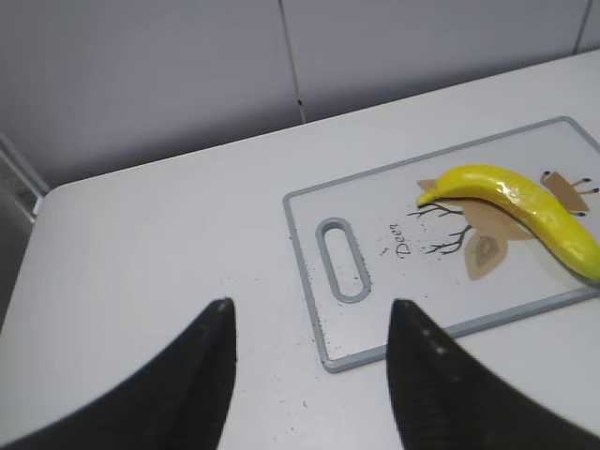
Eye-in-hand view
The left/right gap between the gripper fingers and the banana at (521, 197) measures 21 cm right.
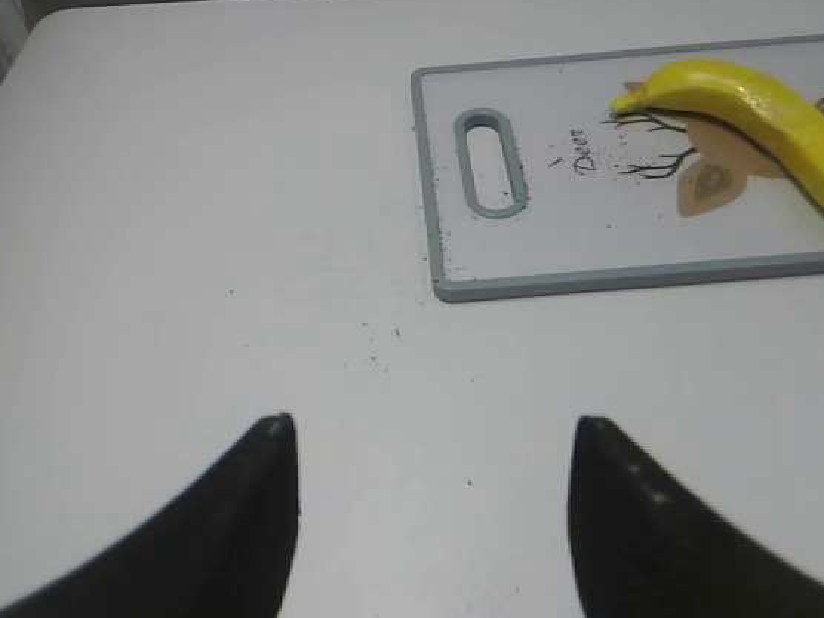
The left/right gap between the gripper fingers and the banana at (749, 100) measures 21 cm right.
